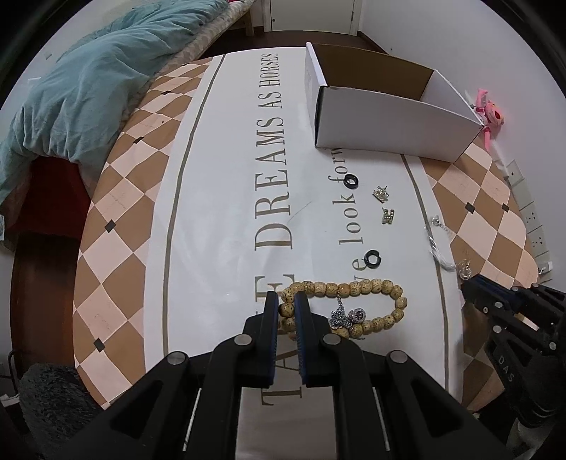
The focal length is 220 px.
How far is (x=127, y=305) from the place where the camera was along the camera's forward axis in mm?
142

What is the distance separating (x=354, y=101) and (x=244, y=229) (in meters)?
0.132

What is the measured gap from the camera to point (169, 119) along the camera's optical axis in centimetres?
21.9

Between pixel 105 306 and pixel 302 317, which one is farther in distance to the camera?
pixel 105 306

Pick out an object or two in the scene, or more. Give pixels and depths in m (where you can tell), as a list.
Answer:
- wooden bead bracelet (354,288)
- small silver charm (350,316): 0.139 m
- teal blanket (88,81)
- open white box (393,134): 0.167 m

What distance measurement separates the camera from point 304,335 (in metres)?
0.080

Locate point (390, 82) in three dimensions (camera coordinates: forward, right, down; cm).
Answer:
(20.4, 13.8, -20.7)

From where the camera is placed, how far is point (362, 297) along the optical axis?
0.144m

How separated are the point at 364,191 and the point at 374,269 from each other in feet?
0.220

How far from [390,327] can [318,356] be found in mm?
94

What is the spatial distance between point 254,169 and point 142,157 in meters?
0.141

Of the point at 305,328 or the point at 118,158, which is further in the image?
the point at 118,158

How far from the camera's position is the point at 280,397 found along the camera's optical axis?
12.0 cm

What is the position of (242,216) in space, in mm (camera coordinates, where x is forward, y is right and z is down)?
(167, -33, -19)

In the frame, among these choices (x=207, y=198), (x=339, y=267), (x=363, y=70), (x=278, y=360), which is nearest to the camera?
(x=278, y=360)

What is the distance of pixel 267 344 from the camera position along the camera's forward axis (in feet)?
0.241

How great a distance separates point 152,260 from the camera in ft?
0.509

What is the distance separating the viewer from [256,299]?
0.475 feet
